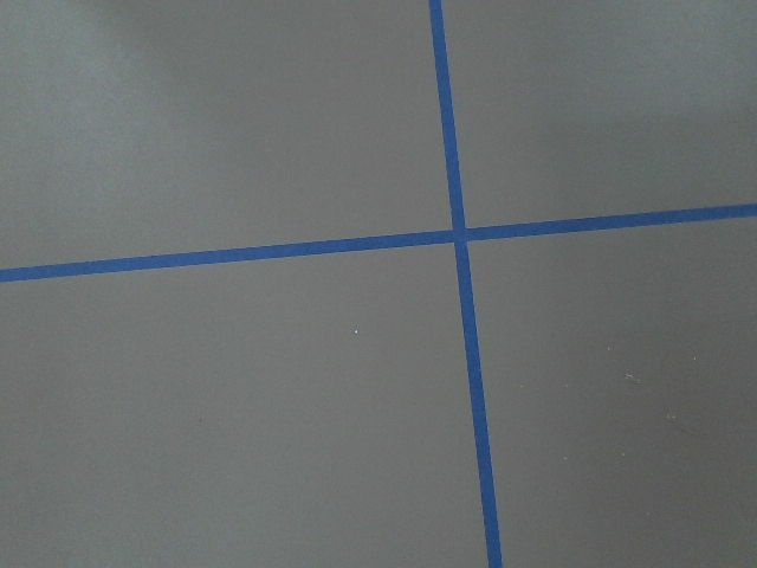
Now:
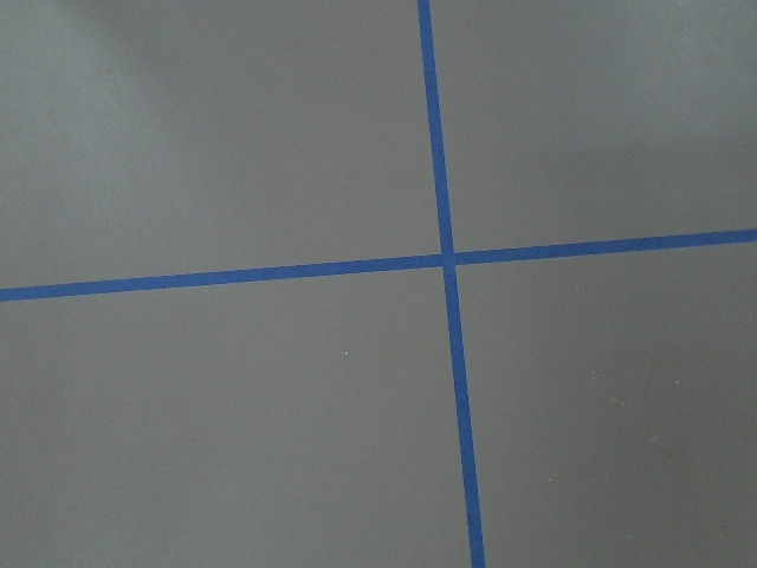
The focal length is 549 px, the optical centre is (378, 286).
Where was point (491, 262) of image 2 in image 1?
[503, 237]
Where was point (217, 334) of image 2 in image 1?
[223, 313]
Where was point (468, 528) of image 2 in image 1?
[483, 508]
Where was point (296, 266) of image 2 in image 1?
[303, 244]
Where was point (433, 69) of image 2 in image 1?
[442, 40]
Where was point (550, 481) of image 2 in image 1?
[566, 459]
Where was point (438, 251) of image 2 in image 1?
[449, 227]
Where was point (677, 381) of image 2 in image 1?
[694, 357]
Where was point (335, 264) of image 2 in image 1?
[343, 241]
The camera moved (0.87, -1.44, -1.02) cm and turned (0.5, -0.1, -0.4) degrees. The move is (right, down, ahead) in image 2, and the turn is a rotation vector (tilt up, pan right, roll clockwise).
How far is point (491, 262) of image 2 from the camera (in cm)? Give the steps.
Same point in image 1: (503, 237)
Lens distortion: small
Without the rotation = (503, 237) rotated by (-0.5, 0.1, 0.4) degrees = (504, 243)
Parallax in y = 243 - 262 = -19 px
Pixels from centre = 243 - 286 = -43 px
Depth = (focal length * move down - pixels from centre * move ahead) / parallax = (549 * (-1.44) - (-43) * (-1.02)) / (-19) = (-790.56 - 43.86) / (-19) = -834.42 / (-19) = 43.9 cm
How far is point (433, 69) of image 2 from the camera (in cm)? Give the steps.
Same point in image 1: (442, 40)
Lens distortion: small
Without the rotation = (442, 40) rotated by (-0.5, 0.1, 0.4) degrees = (444, 46)
Parallax in y = 46 - 69 = -23 px
Pixels from centre = 46 - 286 = -240 px
Depth = (focal length * move down - pixels from centre * move ahead) / parallax = (549 * (-1.44) - (-240) * (-1.02)) / (-23) = (-790.56 - 244.8) / (-23) = -1035.36 / (-23) = 45.0 cm
